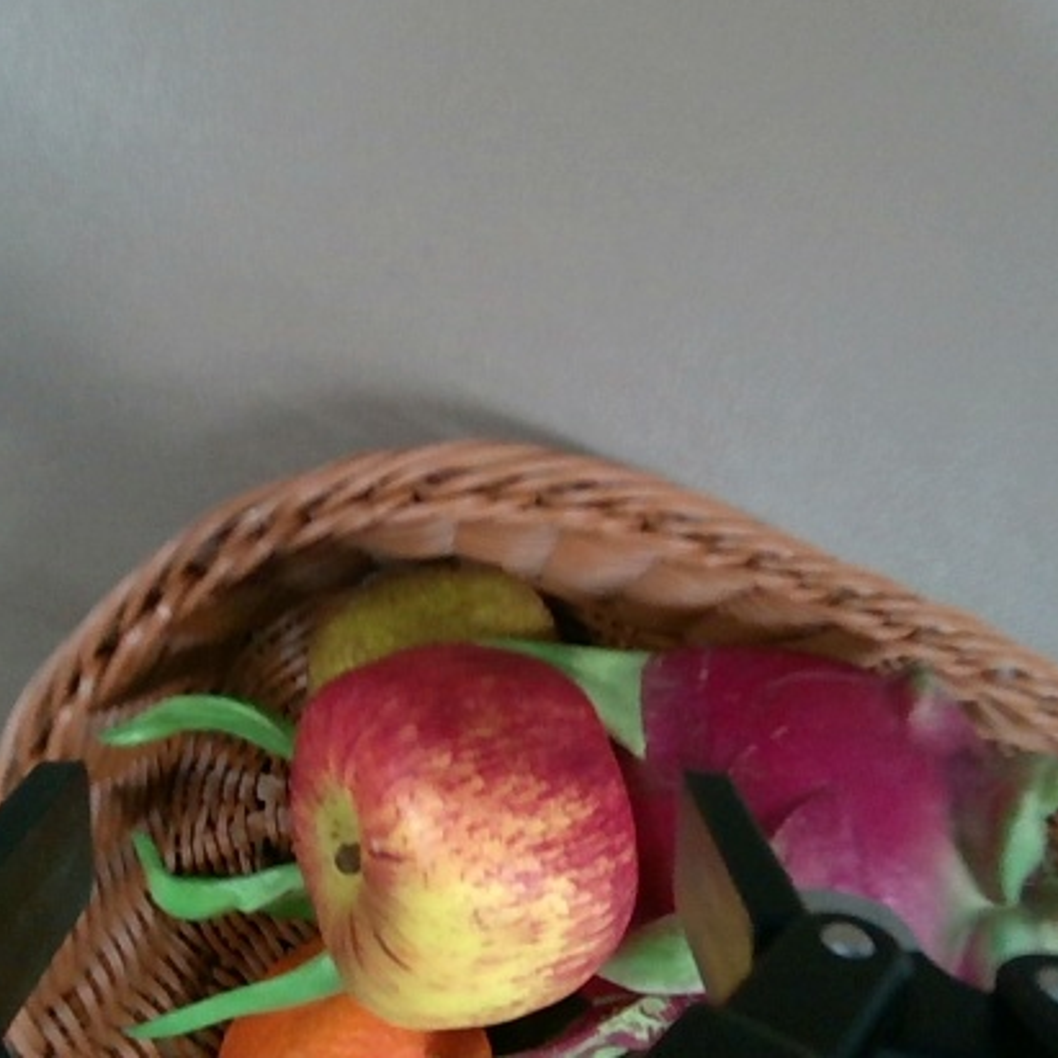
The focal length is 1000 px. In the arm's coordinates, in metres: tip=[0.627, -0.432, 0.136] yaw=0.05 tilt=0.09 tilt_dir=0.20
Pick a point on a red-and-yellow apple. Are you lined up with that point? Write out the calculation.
Red-and-yellow apple: at (467, 830)
Where the gripper would land: (384, 806)
Gap right in the image ≈ 0.015 m
Gap up in the image ≈ -0.004 m
Image right, in the arm's axes = (cos(yaw), sin(yaw)) = (cos(0.05), sin(0.05)) = (0.999, 0.050)
Image up, in the arm's axes = (-sin(yaw), cos(yaw)) = (-0.050, 0.999)
Move = gap right × image right + gap up × image up = 0.015 × (0.999, 0.050) + (-0.004) × (-0.050, 0.999) = (0.015, -0.003) m
Goal = tip + move = (0.627, -0.432) + (0.015, -0.003) = (0.642, -0.435) m
Distance to move = √(0.015² + (-0.003)²) = 0.015 m
Lined up (within 0.02 m)? 0.015 < 0.02, so yes
